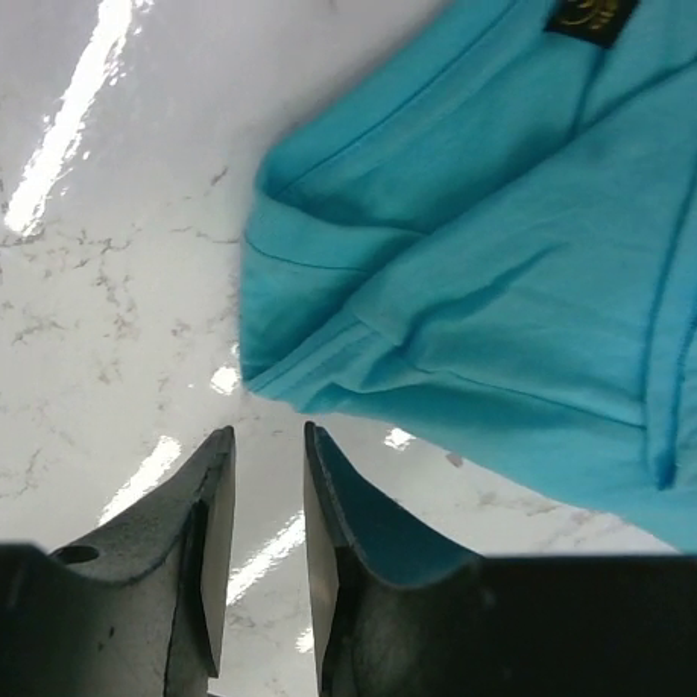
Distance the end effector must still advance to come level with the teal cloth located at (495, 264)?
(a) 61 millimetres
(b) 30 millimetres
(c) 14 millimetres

a

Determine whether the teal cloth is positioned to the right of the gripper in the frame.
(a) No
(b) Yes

b

